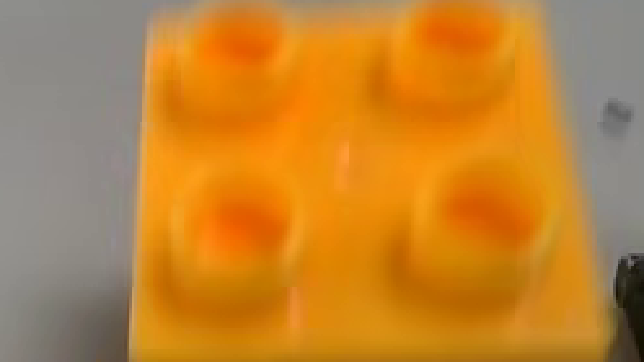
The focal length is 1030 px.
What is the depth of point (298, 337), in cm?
7.0
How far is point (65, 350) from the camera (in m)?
0.105
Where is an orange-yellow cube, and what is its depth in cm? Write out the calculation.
Location: (360, 270)
Opposite edges: (138, 261), (593, 261)
Size in the image = 593 - 138 = 455 px
Actual size ≈ 3.2 cm
Distance = focal length × actual size / size in the image = 1030 × 3.2 / 455 = 7.2 cm
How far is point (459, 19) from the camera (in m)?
0.083
